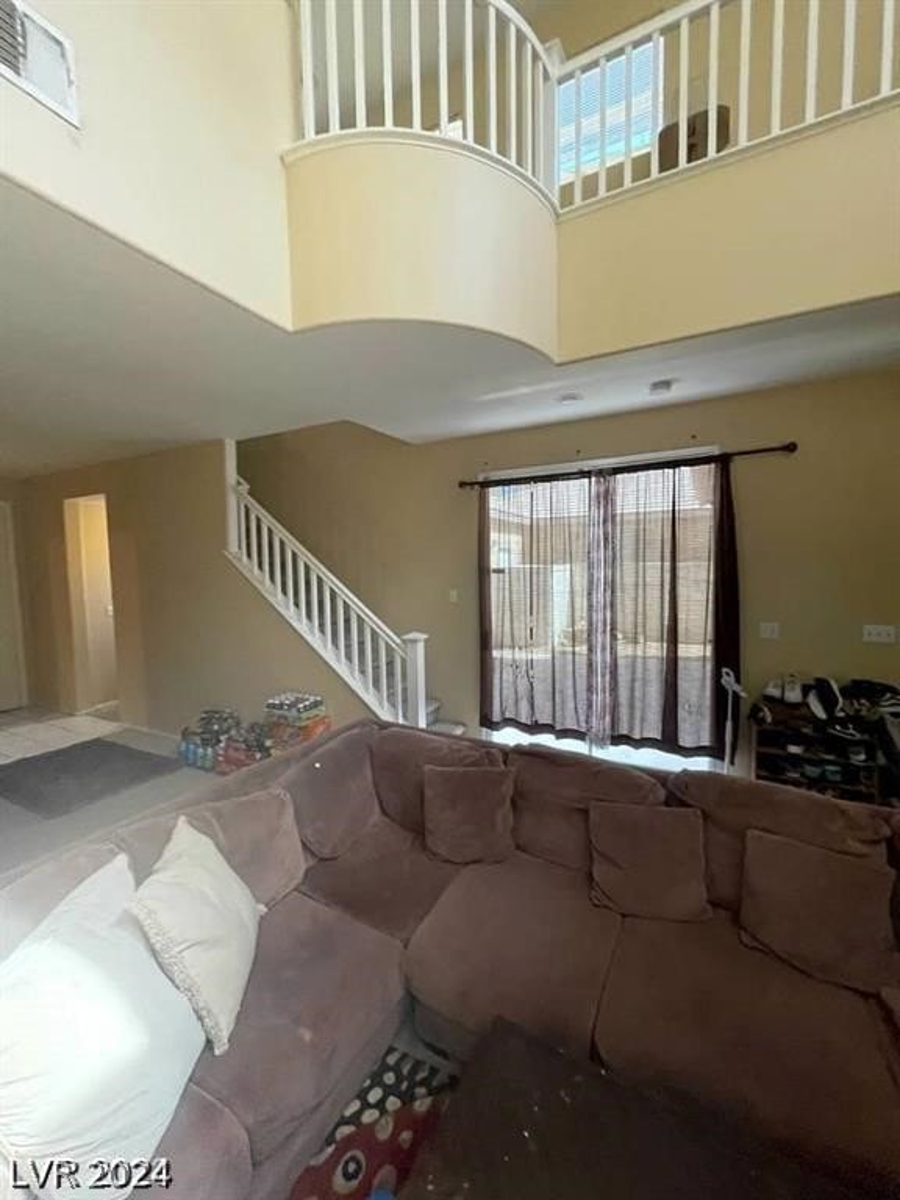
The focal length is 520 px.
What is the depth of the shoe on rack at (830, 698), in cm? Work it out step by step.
Opposite edges: (816, 677), (836, 718)
Actual size ≈ 26.4 cm
Size in the image = sqrt((836 - 816)^2 + (718 - 677)^2) = 46 px
Distance = focal length * actual size / size in the image = 520 * 26.4 / 46 = 298.4 cm
